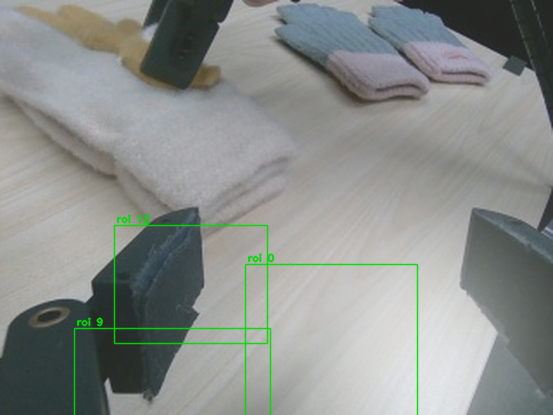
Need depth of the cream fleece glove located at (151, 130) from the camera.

approx. 0.174 m

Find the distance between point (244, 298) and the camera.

approx. 0.165 m

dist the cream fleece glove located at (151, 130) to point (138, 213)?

approx. 0.040 m

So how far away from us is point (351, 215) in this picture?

approx. 0.209 m

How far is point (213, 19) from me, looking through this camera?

approx. 0.166 m

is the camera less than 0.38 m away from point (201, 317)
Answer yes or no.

yes

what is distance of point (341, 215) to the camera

approx. 0.208 m

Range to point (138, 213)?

approx. 0.185 m

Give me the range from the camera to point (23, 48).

approx. 0.201 m

